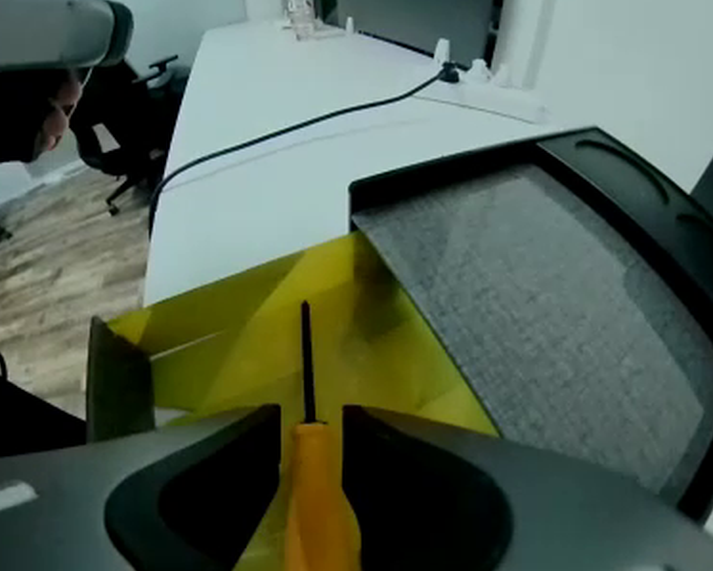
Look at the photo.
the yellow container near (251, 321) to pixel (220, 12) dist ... 2617 millimeters
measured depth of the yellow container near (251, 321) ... 173 millimeters
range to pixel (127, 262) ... 1091 millimeters
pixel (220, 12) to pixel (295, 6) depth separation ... 775 millimeters
